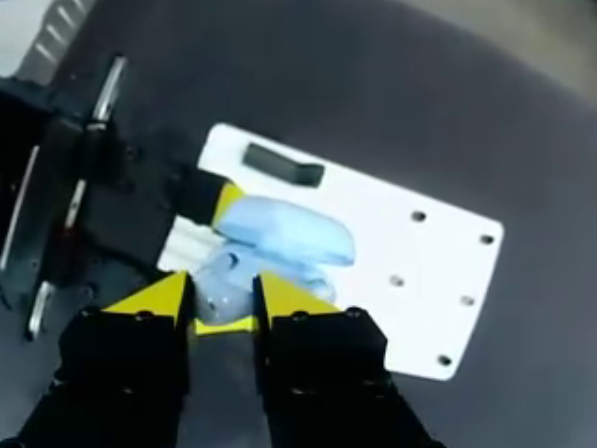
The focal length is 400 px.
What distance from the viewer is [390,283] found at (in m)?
0.343

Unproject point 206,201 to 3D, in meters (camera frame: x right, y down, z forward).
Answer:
(-0.034, -0.008, 0.145)

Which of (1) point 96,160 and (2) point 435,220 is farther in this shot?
(2) point 435,220

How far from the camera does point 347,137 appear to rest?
0.344m

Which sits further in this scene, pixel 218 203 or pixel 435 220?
pixel 435 220

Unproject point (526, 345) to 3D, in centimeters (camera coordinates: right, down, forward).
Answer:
(24.6, 14.3, 36.4)

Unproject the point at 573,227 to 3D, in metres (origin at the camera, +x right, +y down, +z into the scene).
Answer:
(0.310, 0.024, 0.370)

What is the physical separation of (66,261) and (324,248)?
102 mm

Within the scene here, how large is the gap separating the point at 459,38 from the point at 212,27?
0.254 metres

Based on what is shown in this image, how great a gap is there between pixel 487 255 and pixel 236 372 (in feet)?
0.822

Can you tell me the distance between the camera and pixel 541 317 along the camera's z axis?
0.366 meters

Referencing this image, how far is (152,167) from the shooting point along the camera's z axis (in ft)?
0.474

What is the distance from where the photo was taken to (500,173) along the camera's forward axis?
360mm

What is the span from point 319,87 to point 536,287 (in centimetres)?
30.8

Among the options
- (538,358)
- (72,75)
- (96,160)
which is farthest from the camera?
(538,358)

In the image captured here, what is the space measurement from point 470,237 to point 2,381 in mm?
485

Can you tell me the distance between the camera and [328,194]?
336 mm

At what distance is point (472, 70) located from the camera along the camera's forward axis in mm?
357

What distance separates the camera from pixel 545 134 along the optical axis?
0.366 m

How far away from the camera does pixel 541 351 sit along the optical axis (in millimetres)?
366

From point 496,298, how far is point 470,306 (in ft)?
0.117

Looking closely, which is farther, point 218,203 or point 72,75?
point 72,75

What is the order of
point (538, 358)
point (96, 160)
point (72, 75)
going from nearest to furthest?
point (96, 160), point (72, 75), point (538, 358)
